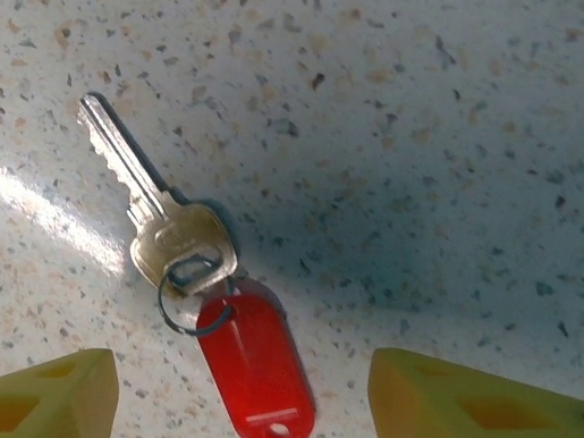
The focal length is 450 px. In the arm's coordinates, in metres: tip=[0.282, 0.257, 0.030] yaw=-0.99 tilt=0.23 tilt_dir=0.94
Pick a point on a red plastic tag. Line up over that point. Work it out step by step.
Red plastic tag: pixel (252, 359)
Going straight down, the gripper lands at: (247, 326)
Offset right in the picture ≈ 0.001 m
Offset up in the picture ≈ -0.009 m
Picture right, in the arm's axes = (cos(yaw), sin(yaw)) = (cos(-0.99), sin(-0.99)) = (0.549, -0.836)
Picture up, in the arm's axes = (-sin(yaw), cos(yaw)) = (0.836, 0.549)
Move = offset right × picture right + offset up × picture up = 0.001 × (0.549, -0.836) + (-0.009) × (0.836, 0.549) = (-0.007, -0.006) m
Goal = tip + move = (0.282, 0.257) + (-0.007, -0.006) = (0.275, 0.251) m
Distance to move = √((-0.007)² + (-0.006)²) = 0.009 m
Lined up already (within 0.02 m)? 0.009 < 0.02, so yes
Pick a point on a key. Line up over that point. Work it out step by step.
Key: pixel (177, 232)
Going straight down, the gripper lands at: (247, 326)
Offset right in the picture ≈ -0.017 m
Offset up in the picture ≈ 0.024 m
Picture right, in the arm's axes = (cos(yaw), sin(yaw)) = (cos(-0.99), sin(-0.99)) = (0.549, -0.836)
Picture up, in the arm's axes = (-sin(yaw), cos(yaw)) = (0.836, 0.549)
Move = offset right × picture right + offset up × picture up = -0.017 × (0.549, -0.836) + 0.024 × (0.836, 0.549) = (0.011, 0.027) m
Goal = tip + move = (0.282, 0.257) + (0.011, 0.027) = (0.293, 0.284) m
Distance to move = √(0.011² + 0.027²) = 0.029 m
Lined up already (within 0.02 m)? 0.029 ≥ 0.02, so no
